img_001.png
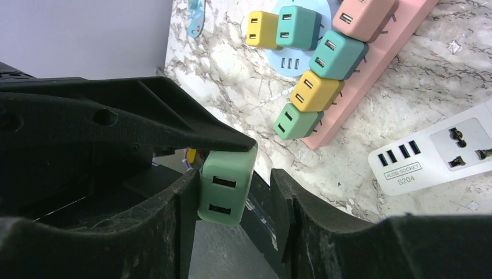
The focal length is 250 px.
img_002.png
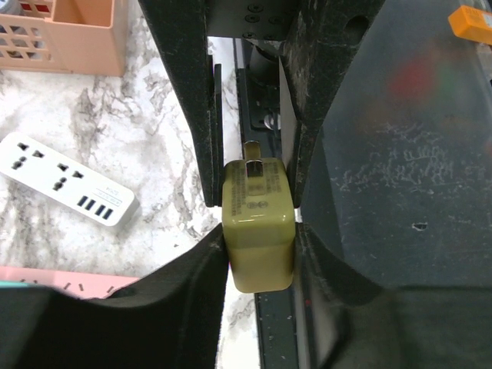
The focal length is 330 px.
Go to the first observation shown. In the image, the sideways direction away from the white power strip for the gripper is left.
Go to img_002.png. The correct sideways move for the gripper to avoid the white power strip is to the right.
